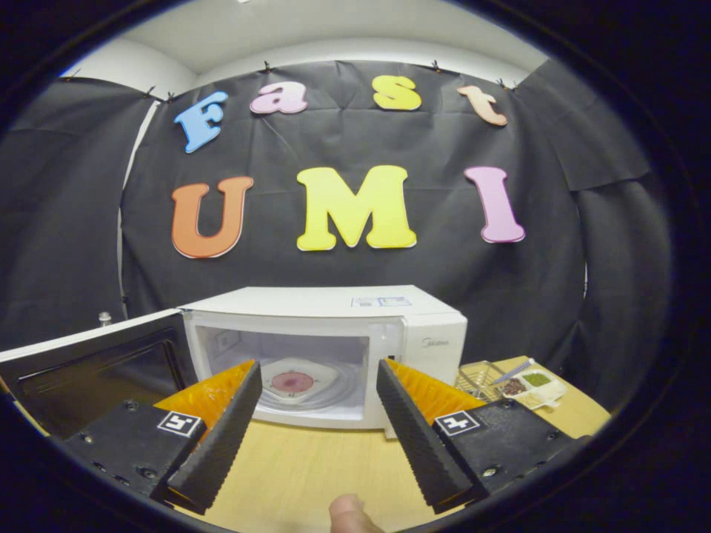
Is the spot at pixel x=139, y=132 farther from the camera than the spot at pixel x=323, y=317, or is it the other way around? Use a full sentence. Answer: Between the spot at pixel x=323, y=317 and the spot at pixel x=139, y=132, the one that lies farther from the camera is the spot at pixel x=139, y=132.
Say the depth of the spot at pixel x=208, y=360. Report lengths in millimetres. Use a full sentence. Answer: Relative to the camera, the spot at pixel x=208, y=360 sits at a depth of 301 mm.
Work out how far the spot at pixel x=286, y=260 is from the camera's viewpoint. Report lengths in millimetres. Use a full sentence. Answer: Seen from the camera, the spot at pixel x=286, y=260 lies at a depth of 650 mm.
Compute the depth of the spot at pixel x=213, y=216 in camera coordinates. Report lengths in millimetres. Use a full sentence. Answer: From the viewpoint of this photo, the spot at pixel x=213, y=216 is 632 mm away.
